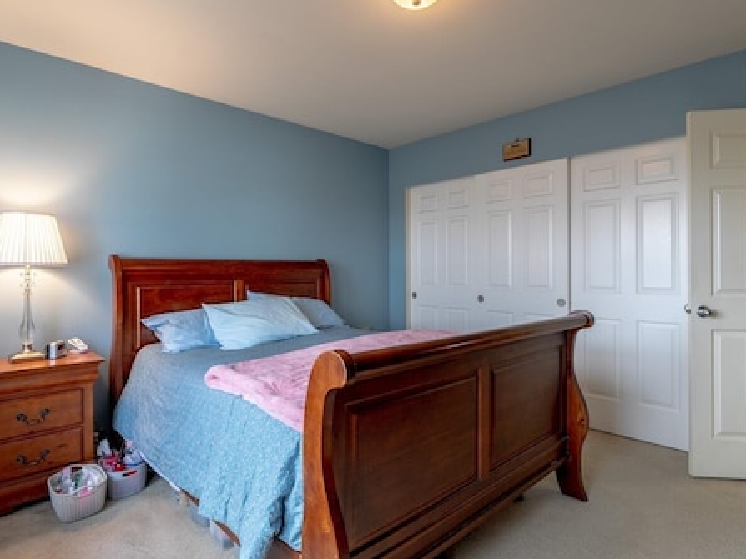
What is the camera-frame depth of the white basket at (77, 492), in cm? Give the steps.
Edges: (75, 463), (75, 521)
True span across the view ≈ 27.7 cm
Span in pixels = 521 - 463 = 58 px
Focal length ≈ 430 px
Distance from the camera = focal length * true span / span in pixels = 430 * 27.7 / 58 = 205.4 cm
